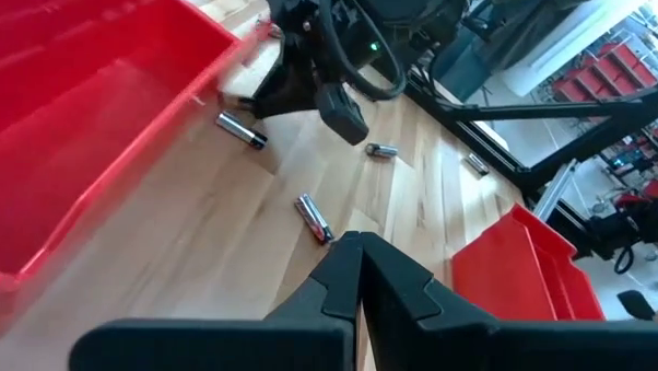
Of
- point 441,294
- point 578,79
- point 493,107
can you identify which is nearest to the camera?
point 441,294

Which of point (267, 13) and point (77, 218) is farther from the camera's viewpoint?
point (267, 13)

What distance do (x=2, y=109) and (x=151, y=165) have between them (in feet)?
0.29

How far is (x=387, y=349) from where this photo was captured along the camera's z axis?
7.5 cm

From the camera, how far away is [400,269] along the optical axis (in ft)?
0.25

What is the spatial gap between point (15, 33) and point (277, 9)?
169 mm

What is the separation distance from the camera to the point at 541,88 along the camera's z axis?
5317 millimetres

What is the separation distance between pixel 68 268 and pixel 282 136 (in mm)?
225

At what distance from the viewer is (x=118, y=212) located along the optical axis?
233 millimetres

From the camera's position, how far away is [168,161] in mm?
278

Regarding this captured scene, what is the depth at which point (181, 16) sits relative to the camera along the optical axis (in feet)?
1.05

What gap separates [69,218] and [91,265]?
0.10 metres

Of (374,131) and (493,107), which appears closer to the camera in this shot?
(374,131)

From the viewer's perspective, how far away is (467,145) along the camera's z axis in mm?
683

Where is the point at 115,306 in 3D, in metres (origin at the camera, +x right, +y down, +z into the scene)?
(-0.124, 0.070, 0.203)

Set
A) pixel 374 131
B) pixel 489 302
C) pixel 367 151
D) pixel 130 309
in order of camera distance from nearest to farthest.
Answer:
1. pixel 130 309
2. pixel 489 302
3. pixel 367 151
4. pixel 374 131

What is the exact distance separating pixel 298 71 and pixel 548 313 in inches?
11.70

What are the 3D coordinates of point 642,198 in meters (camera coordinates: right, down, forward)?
(0.683, 0.029, 0.758)

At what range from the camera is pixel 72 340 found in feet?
0.60

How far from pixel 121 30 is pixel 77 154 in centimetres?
10.7

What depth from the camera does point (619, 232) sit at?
2.448ft

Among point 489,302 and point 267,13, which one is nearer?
point 489,302

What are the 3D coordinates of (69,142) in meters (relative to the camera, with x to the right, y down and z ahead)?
(-0.175, -0.029, 0.238)
